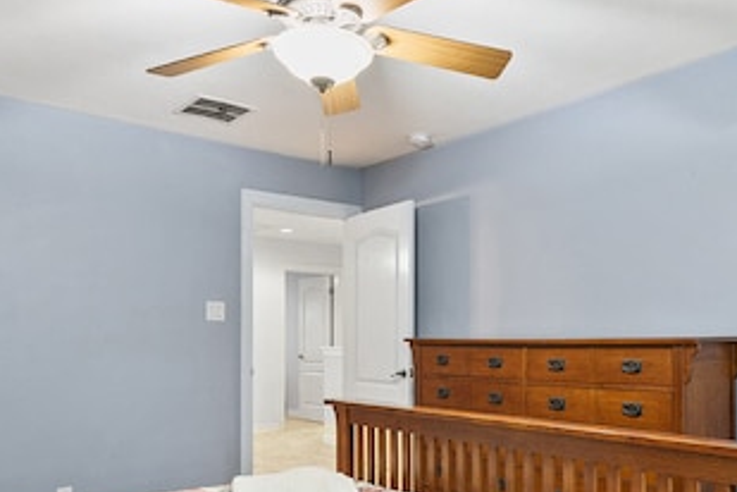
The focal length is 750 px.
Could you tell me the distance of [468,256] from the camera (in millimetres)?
4308

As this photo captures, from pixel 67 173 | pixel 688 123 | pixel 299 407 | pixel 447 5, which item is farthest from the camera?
pixel 299 407

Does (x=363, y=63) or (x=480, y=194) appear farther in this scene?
(x=480, y=194)

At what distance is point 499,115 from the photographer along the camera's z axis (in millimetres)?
4020

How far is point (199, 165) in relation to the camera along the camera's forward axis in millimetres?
4423

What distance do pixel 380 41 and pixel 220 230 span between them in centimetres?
238

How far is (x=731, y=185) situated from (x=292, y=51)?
2.02 metres

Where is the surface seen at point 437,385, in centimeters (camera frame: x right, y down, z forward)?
(35, 71, 370)

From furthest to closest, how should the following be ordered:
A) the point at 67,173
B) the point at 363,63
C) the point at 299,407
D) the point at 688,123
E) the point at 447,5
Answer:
the point at 299,407, the point at 67,173, the point at 688,123, the point at 447,5, the point at 363,63

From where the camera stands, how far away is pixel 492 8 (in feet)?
9.06

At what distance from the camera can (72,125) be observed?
400 cm

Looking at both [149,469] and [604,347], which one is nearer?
[604,347]

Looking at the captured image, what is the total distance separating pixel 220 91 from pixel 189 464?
6.68ft

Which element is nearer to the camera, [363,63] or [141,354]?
[363,63]

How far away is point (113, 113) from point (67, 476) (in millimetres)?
1886

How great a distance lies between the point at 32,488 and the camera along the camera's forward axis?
364 cm

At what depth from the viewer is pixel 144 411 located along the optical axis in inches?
159

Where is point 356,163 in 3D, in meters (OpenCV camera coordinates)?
(-0.07, -0.53, 5.06)

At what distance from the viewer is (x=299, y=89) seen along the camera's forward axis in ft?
12.0

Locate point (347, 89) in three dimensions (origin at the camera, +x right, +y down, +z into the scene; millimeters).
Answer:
(-69, -509, 2572)

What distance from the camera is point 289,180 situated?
15.8 ft

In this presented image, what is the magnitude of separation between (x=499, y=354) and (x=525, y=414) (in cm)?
30

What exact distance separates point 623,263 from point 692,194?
1.45 feet
